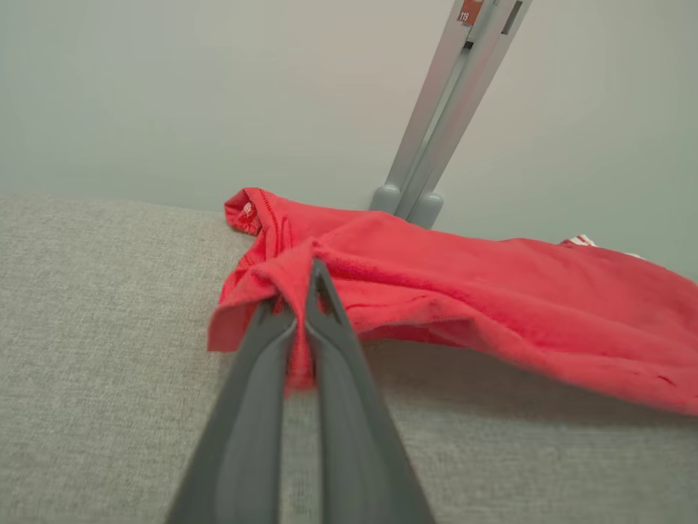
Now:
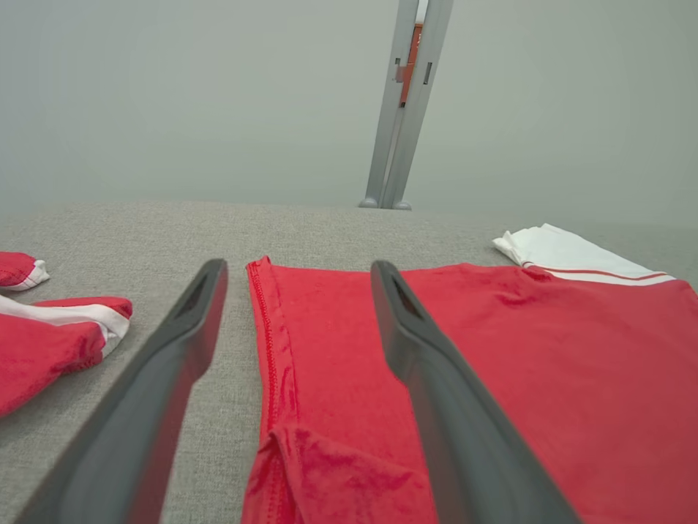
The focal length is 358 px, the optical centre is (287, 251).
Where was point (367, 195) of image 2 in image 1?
[389, 179]
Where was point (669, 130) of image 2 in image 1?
out of view
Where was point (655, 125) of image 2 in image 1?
out of view
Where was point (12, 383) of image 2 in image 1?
out of view
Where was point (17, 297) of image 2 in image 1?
out of view
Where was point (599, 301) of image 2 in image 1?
out of view
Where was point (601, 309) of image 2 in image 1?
out of view
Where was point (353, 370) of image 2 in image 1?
out of view
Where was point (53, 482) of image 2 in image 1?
on the gripper
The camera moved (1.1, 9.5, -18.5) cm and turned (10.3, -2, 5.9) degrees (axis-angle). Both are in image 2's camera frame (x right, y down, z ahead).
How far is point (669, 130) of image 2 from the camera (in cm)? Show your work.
Match in image 1: out of view, so can't triangulate
Depth ≈ 64.1 cm
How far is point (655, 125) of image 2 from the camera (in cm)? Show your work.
Match in image 1: out of view, so can't triangulate
Depth ≈ 63.5 cm
